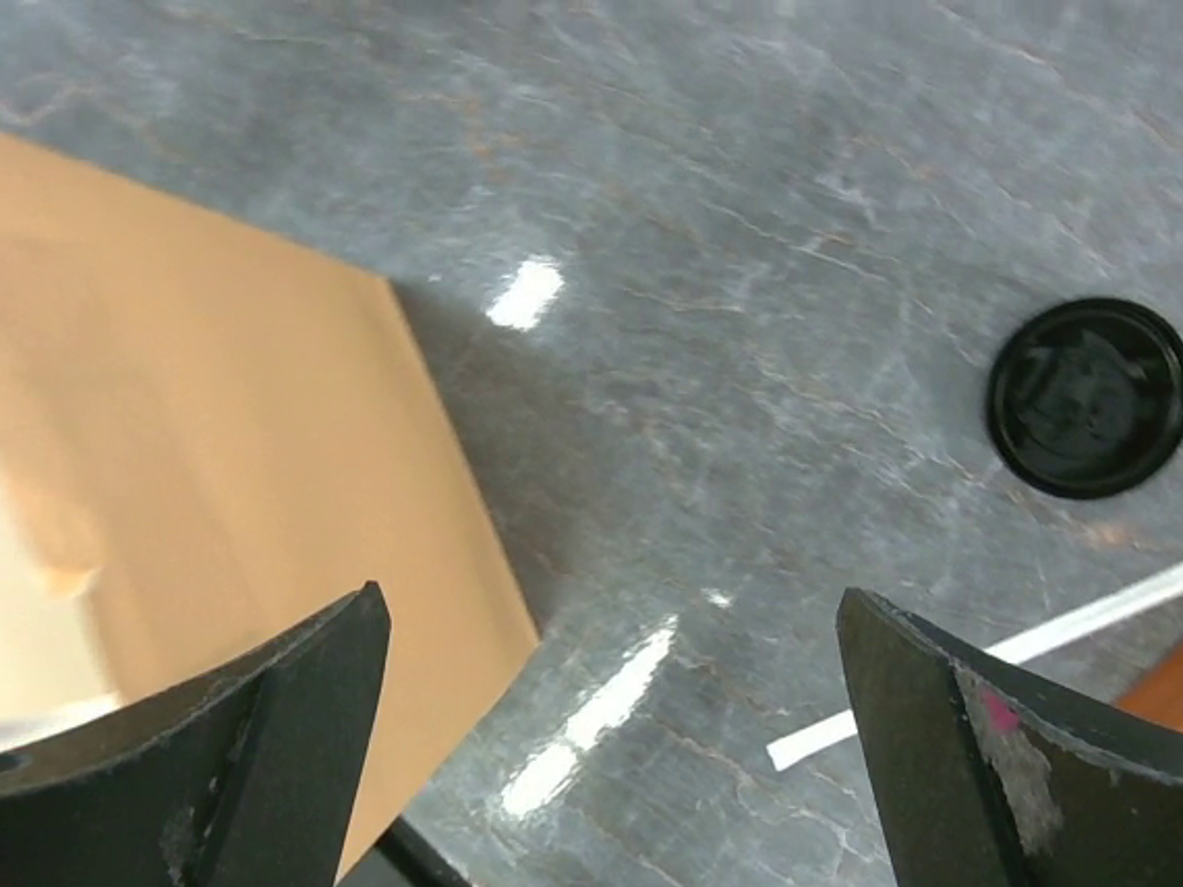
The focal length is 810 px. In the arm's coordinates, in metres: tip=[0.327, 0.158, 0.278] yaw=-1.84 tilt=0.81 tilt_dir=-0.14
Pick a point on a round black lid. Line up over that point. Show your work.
Round black lid: at (1088, 405)
Where the gripper would land: (689, 507)
Gap right in the image ~ 0.186 m
Gap up in the image ~ 0.049 m
Image right, in the arm's axes = (cos(yaw), sin(yaw)) = (cos(-1.84), sin(-1.84)) = (-0.266, -0.964)
Image up, in the arm's axes = (-sin(yaw), cos(yaw)) = (0.964, -0.266)
Move = gap right * image right + gap up * image up = 0.186 * (-0.266, -0.964) + 0.049 * (0.964, -0.266) = (-0.002, -0.192) m
Target = tip + move = (0.327, 0.158) + (-0.002, -0.192) = (0.325, -0.034) m
Distance to move = sqrt((-0.002)**2 + (-0.192)**2) = 0.192 m
Lined up to begin with (within 0.02 m)? 0.192 >= 0.02, so no
